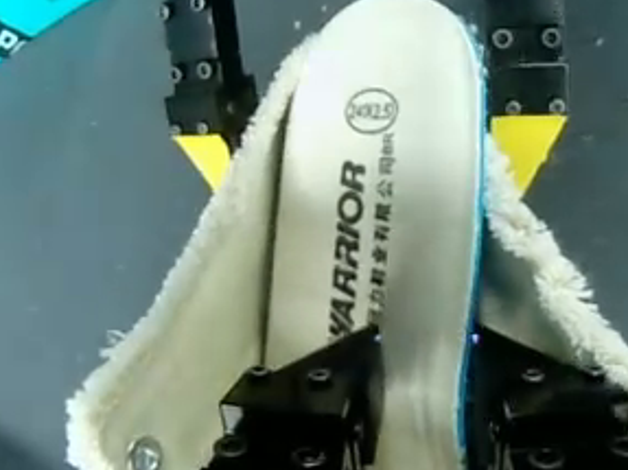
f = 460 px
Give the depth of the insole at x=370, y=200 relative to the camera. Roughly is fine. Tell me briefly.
Measured from the camera, the insole at x=370, y=200 is 12 cm away.
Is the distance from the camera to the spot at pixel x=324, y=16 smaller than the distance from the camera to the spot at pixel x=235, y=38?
no
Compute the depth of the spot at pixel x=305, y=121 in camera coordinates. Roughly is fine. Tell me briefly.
The range from the camera to the spot at pixel x=305, y=121 is 13 cm.
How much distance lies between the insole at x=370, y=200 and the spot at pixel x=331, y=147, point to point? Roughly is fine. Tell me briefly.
The distance of the insole at x=370, y=200 from the spot at pixel x=331, y=147 is about 2 cm.
